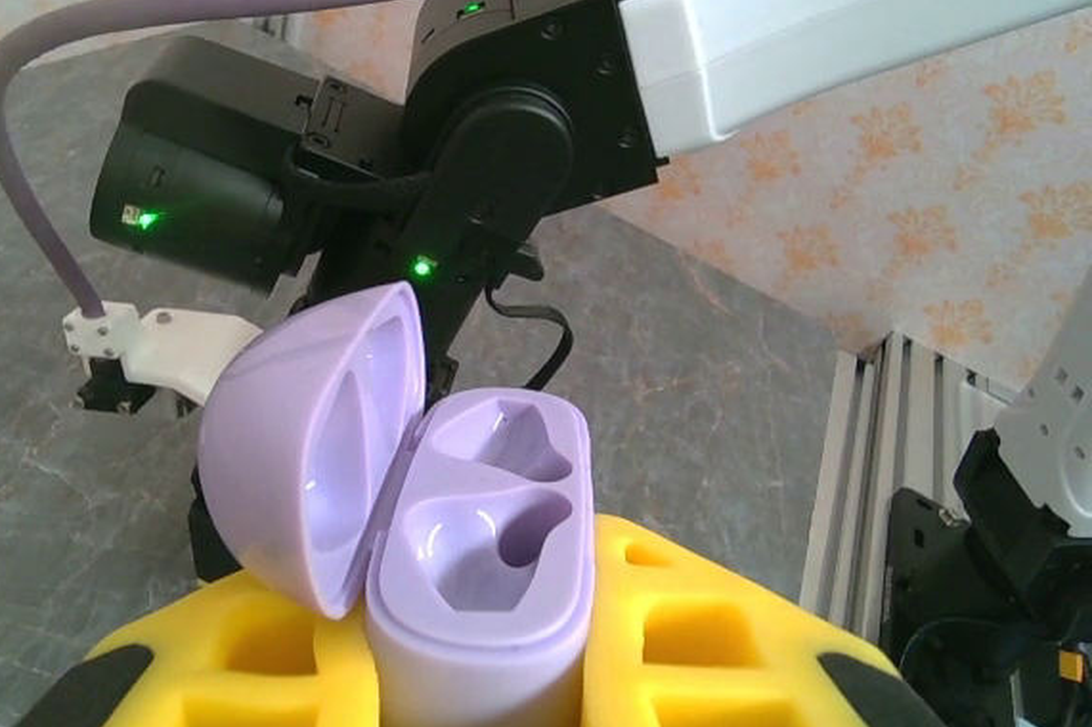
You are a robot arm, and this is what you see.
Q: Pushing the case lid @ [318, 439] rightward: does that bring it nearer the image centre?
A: Yes
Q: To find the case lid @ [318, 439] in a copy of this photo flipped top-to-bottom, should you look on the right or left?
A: Left
